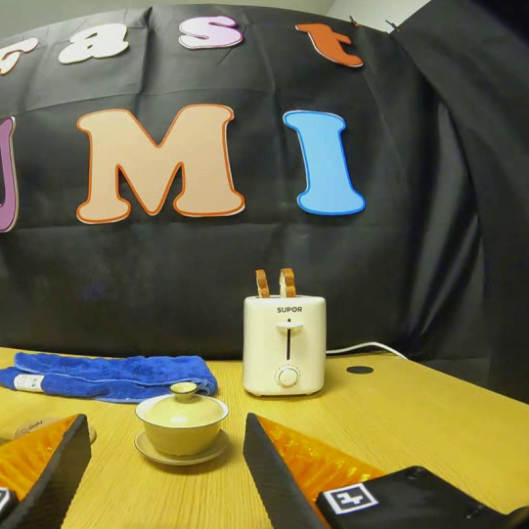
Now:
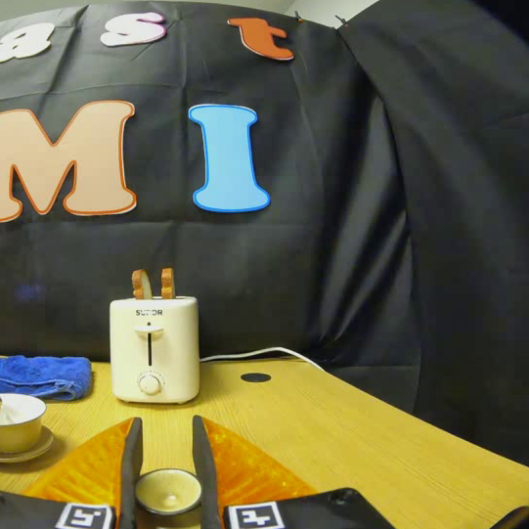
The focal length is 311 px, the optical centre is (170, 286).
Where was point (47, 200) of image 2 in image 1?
[157, 201]
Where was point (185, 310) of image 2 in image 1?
[318, 307]
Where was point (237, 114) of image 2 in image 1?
[327, 121]
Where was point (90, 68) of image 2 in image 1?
[178, 71]
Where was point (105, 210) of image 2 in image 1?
[215, 212]
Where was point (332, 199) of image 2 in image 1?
[417, 203]
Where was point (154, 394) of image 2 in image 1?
[290, 386]
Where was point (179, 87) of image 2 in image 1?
[270, 93]
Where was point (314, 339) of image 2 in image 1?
[404, 334]
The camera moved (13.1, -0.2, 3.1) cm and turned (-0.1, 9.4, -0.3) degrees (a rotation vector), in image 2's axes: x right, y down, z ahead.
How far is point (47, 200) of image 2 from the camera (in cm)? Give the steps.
In image 1: (157, 201)
Lens distortion: too large to triangulate
Depth by eye: about 62.0 cm
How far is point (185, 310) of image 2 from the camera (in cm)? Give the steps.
In image 1: (318, 307)
Lens distortion: too large to triangulate
Depth by eye: about 42.9 cm
